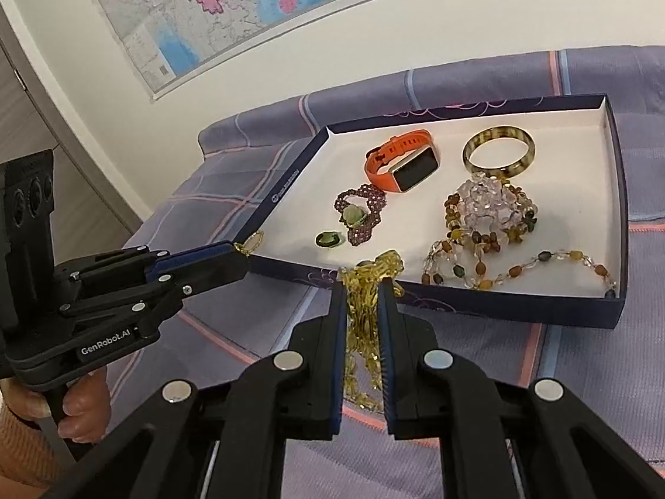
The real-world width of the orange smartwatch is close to 2.4 in.
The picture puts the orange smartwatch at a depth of 11.5 in.
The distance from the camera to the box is 8.9 in.
